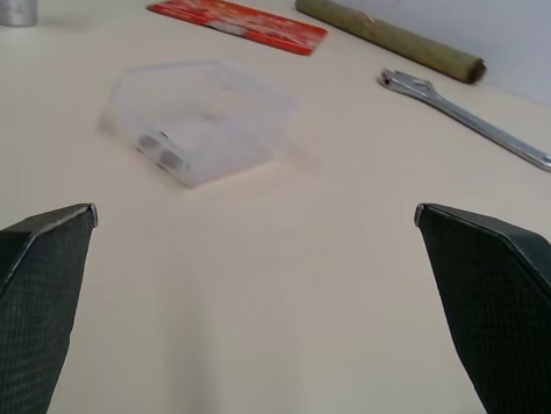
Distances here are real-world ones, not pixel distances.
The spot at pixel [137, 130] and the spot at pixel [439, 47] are 24 in apart.
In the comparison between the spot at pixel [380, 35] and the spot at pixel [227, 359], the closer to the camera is the spot at pixel [227, 359].
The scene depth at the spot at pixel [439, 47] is 30 in.
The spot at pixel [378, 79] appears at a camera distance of 25 in.
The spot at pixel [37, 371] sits 3 in from the camera.
